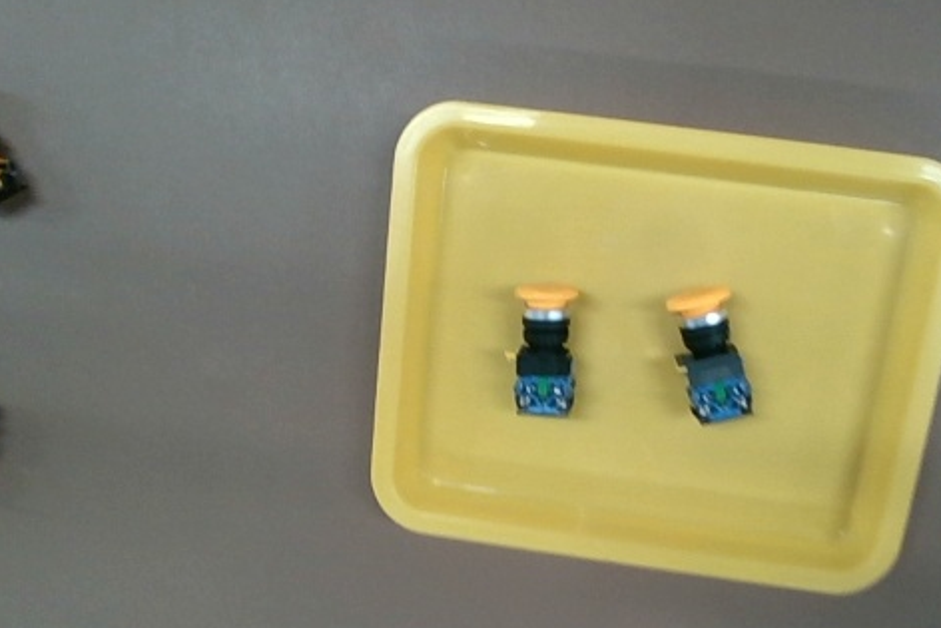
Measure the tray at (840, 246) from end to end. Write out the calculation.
Actual span ≈ 33.2 cm
Opposite edges: (383, 309), (938, 383)
Span in pixels = √((938 - 383)² + (383 - 309)²) = 560 px
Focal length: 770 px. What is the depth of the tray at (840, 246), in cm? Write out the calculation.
Depth = focal length · actual span / span in pixels = 770 · 33.2 / 560 = 45.7 cm
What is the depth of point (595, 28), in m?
0.45
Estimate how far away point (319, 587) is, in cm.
54.0
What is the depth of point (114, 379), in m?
0.52
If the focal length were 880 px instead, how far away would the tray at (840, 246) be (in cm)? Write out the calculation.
Depth = focal length · actual span / span in pixels = 880 · 33.2 / 560 = 52.2 cm
